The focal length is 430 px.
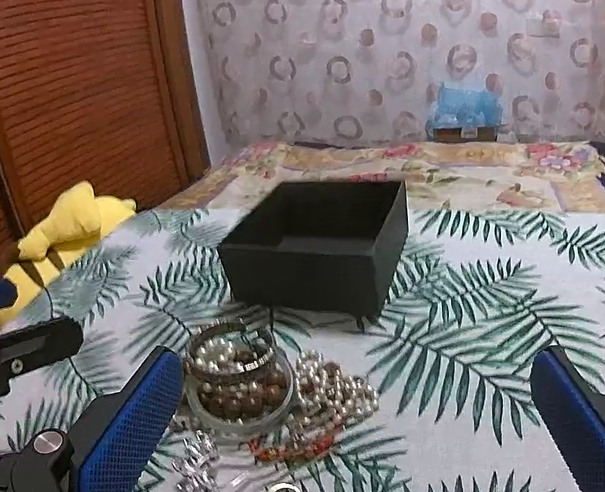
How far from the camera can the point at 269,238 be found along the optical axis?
41.0 centimetres

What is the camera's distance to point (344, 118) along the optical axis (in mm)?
2214

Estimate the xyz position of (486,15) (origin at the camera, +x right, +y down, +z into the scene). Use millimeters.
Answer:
(862, -1121, 1713)

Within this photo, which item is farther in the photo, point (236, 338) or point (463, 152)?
point (463, 152)

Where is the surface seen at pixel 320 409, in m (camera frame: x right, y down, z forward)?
(0.009, 0.098, 0.244)

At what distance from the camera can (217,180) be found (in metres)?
1.422

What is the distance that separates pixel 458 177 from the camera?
1.215 meters

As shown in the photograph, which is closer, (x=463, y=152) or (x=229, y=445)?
(x=229, y=445)

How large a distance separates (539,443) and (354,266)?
6.59 inches

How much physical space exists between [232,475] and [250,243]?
8.24 inches

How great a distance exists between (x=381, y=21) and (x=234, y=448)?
2121 millimetres

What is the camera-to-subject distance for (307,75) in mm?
2165

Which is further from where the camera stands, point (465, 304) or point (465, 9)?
point (465, 9)

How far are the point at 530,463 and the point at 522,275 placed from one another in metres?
0.174

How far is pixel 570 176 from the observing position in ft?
3.663

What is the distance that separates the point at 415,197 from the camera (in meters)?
1.160

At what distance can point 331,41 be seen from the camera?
2.031 meters

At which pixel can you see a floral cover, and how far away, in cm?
(415, 167), 134.2 cm
